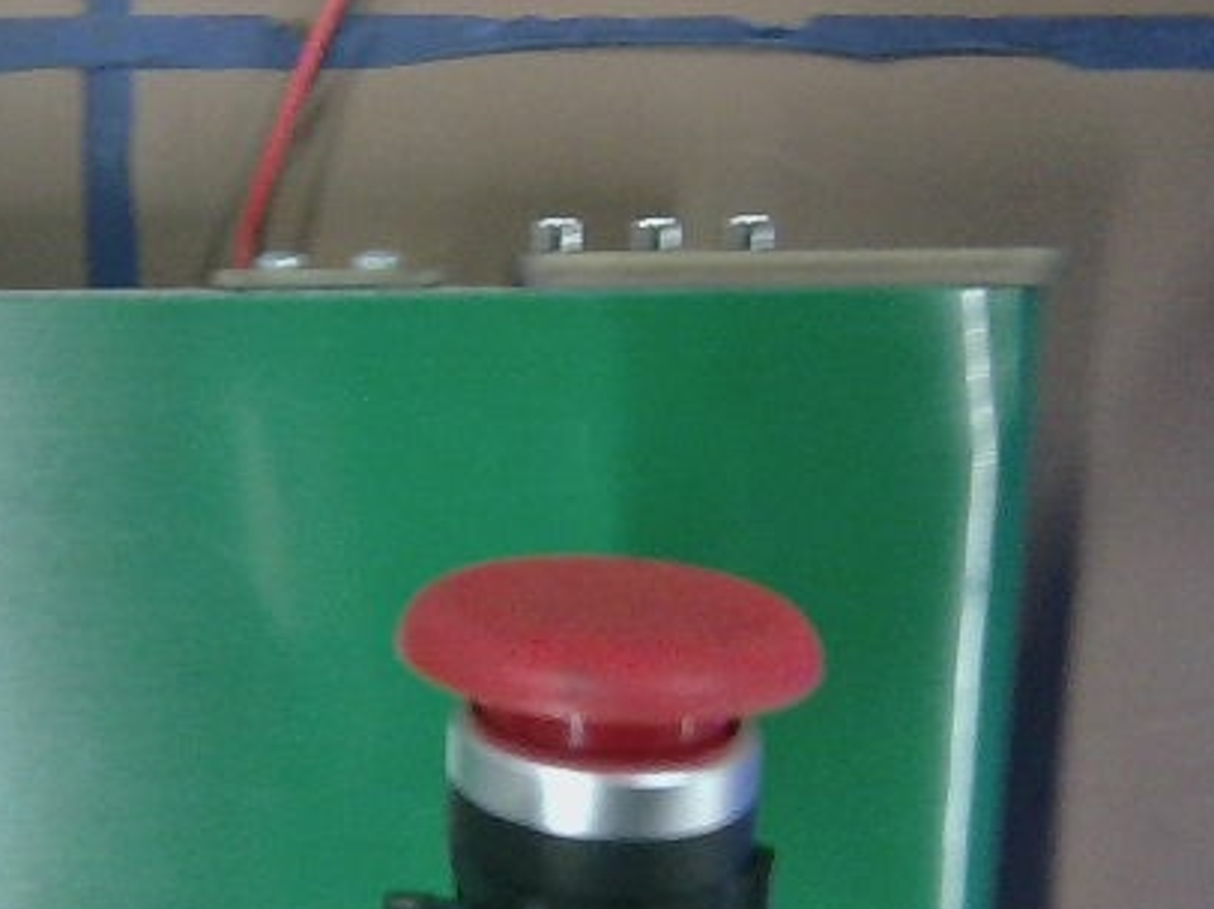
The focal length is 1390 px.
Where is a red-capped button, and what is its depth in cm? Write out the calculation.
Location: (593, 656)
Edge pixels: (405, 659), (820, 659)
Apparent span = 820 - 405 = 415 px
Actual span: about 4.1 cm
Distance = focal length * actual span / apparent span = 1390 * 4.1 / 415 = 13.7 cm
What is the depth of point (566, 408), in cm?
20.8
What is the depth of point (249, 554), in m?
0.211
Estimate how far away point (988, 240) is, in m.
0.274
